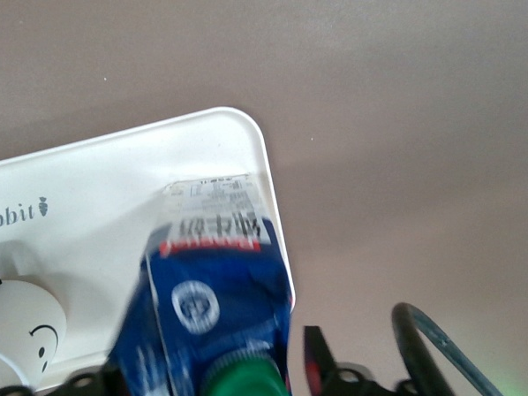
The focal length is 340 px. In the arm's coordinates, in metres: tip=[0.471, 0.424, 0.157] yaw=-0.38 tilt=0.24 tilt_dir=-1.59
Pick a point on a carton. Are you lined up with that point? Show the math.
Carton: at (214, 364)
Going straight down, the gripper lands at: (219, 222)
Offset right in the image ≈ -0.004 m
Offset up in the image ≈ 0.025 m (measured in the arm's xy plane; from this camera angle, the point appears below the landing spot)
Image right, in the arm's axes = (cos(yaw), sin(yaw)) = (cos(-0.38), sin(-0.38)) = (0.929, -0.371)
Image up, in the arm's axes = (-sin(yaw), cos(yaw)) = (0.371, 0.929)
Move = offset right · image right + offset up · image up = -0.004 · (0.929, -0.371) + 0.025 · (0.371, 0.929) = (0.006, 0.025) m
Target = tip + move = (0.471, 0.424) + (0.006, 0.025) = (0.477, 0.449) m
Distance to move = √(0.006² + 0.025²) = 0.026 m
Lined up (within 0.02 m)? 0.026 ≥ 0.02, so no
